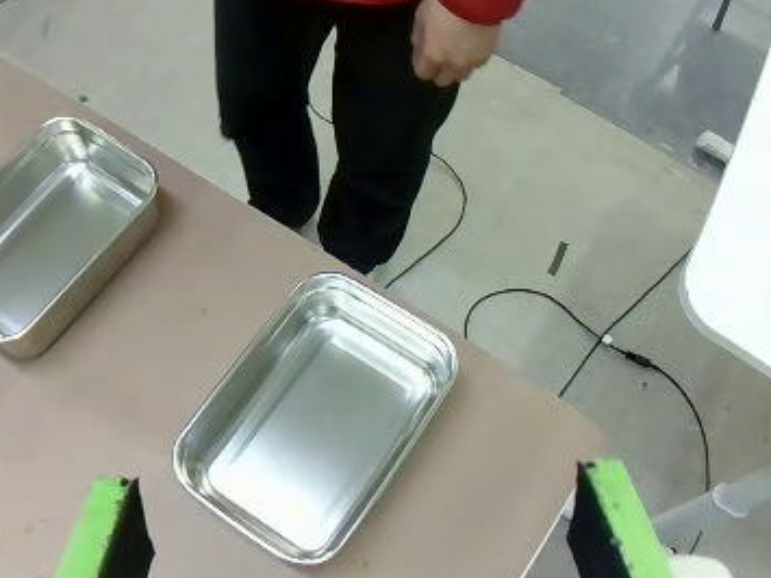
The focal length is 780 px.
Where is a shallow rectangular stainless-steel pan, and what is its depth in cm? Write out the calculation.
Pixel: (309, 424)
Opposite edges: (235, 527), (394, 304)
Size in the image = √((394 - 235)² + (527 - 304)²) = 274 px
True size ≈ 18.9 cm
Distance = focal length × true size / size in the image = 780 × 18.9 / 274 = 53.8 cm
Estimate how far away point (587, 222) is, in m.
1.674
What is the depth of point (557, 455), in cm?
54.5
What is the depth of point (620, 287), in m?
1.595
